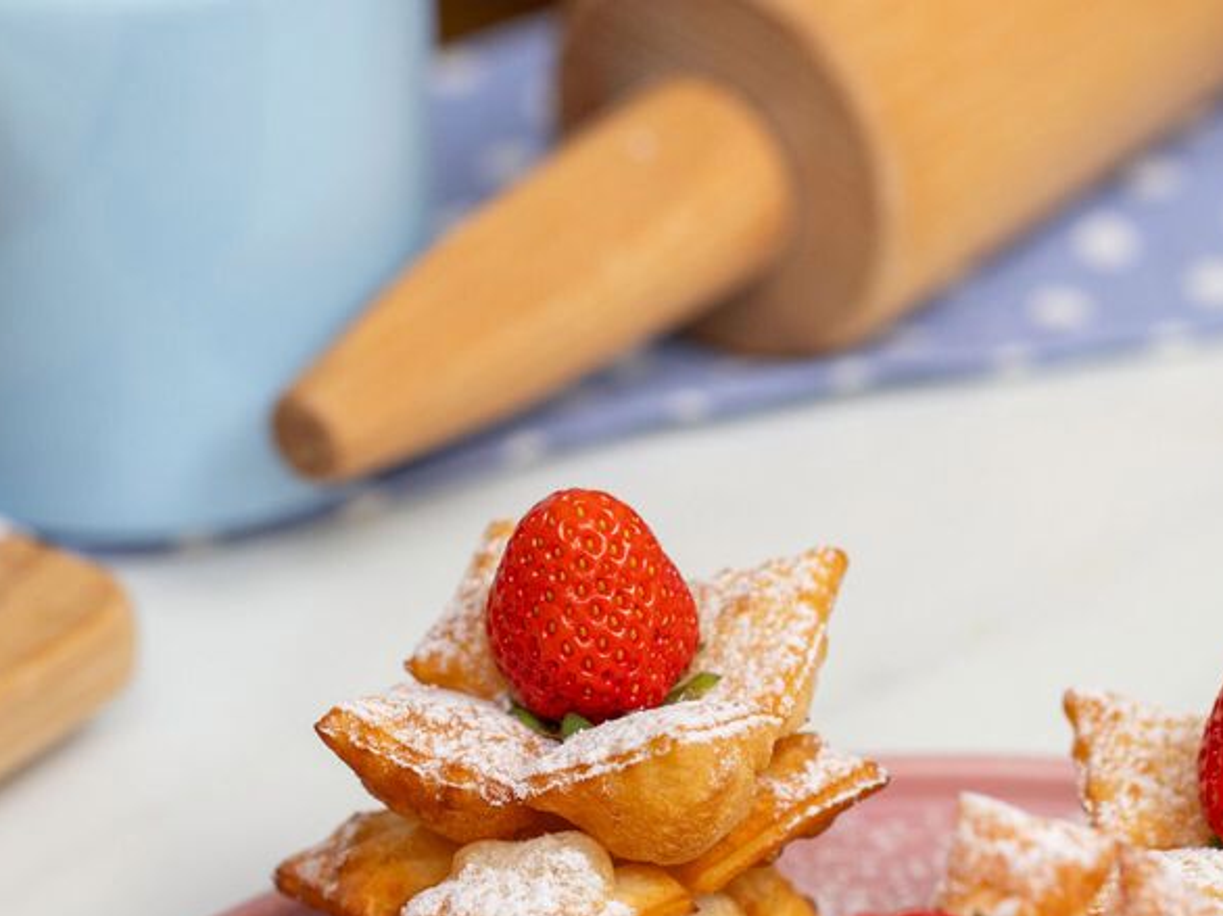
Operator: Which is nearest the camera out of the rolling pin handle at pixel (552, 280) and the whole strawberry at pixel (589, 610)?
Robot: The whole strawberry, it seems.
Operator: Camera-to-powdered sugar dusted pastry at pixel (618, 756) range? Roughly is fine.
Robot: Roughly 530 millimeters.
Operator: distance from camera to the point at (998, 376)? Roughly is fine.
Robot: Roughly 771 millimeters from the viewpoint.
